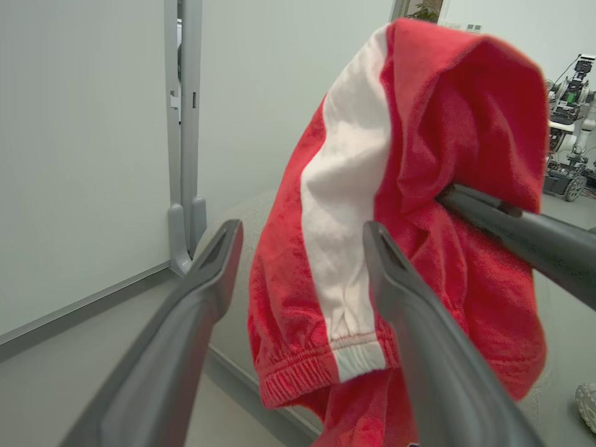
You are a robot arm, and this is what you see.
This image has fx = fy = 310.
**Is the spot at pixel x=47, y=282 at a shallower depth than the spot at pixel x=501, y=151? Format: JSON**
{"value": false}

**What is the Euclidean distance between the spot at pixel x=501, y=151 and the spot at pixel x=29, y=352? Answer in cm. Format: JSON**
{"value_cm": 82.2}

**I need the actual distance from the spot at pixel x=15, y=74 to the spot at pixel x=47, y=282, not the on-screen one. Answer in cm. Format: JSON**
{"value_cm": 36.8}

**depth from camera for the spot at pixel x=355, y=81
Answer in cm. Format: JSON**
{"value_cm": 13.9}

